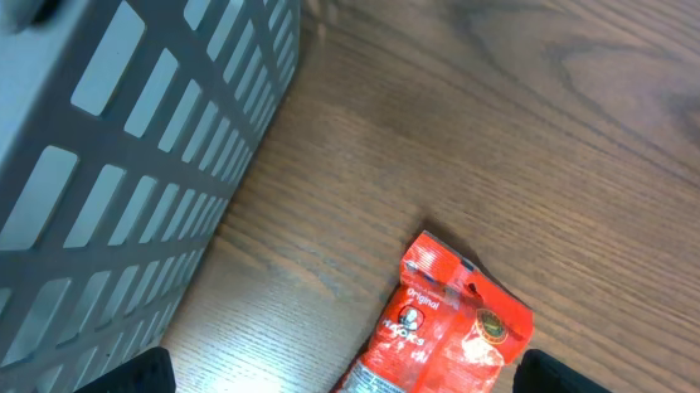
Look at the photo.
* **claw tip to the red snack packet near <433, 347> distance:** 21.2 centimetres
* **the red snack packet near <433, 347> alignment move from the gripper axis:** 6.6 centimetres to the right; 13.2 centimetres down
